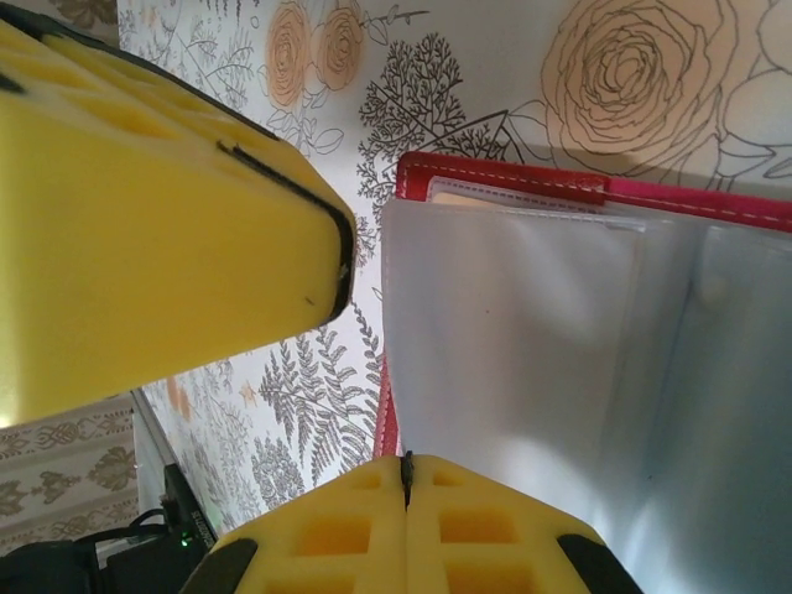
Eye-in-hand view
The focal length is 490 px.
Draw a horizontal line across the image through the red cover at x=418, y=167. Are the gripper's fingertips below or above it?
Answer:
below
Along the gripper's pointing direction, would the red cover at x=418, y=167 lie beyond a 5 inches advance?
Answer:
no
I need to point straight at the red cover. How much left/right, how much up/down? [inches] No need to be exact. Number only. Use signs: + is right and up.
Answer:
(0, 2)
